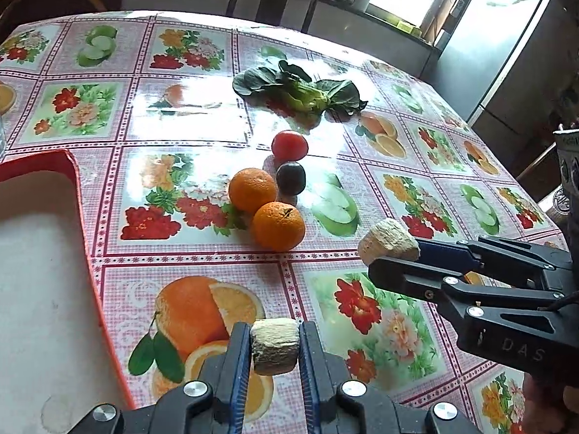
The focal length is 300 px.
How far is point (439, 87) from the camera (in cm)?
136.3
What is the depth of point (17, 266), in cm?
14.3
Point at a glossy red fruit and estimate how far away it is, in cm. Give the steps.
Location: (289, 146)
Opposite edges: (271, 147), (308, 144)
Apparent size = √((308 - 271)² + (147 - 144)²) = 37 px
Physical size ≈ 3.2 cm
Depth = focal length · physical size / apparent size = 300 · 3.2 / 37 = 25.9 cm
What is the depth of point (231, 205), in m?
0.226
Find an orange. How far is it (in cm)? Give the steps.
Location: (251, 188)
Opposite edges: (231, 202), (270, 176)
Apparent size = √((270 - 231)² + (202 - 176)²) = 47 px
Physical size ≈ 3.4 cm
Depth = focal length · physical size / apparent size = 300 · 3.4 / 47 = 21.7 cm
